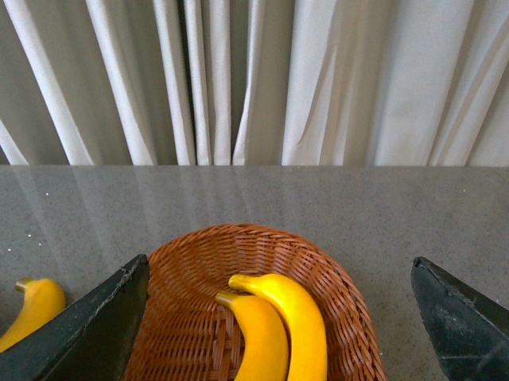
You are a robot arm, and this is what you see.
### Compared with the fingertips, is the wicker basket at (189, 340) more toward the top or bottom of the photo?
Bottom

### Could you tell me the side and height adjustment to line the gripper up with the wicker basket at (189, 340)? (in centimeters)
left 7.3 / down 21.5

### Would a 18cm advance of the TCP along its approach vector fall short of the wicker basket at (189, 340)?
No

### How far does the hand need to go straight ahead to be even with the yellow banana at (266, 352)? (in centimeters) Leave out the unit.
8.4

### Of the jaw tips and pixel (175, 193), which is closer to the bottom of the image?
The jaw tips

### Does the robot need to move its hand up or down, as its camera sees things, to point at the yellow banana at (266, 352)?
down

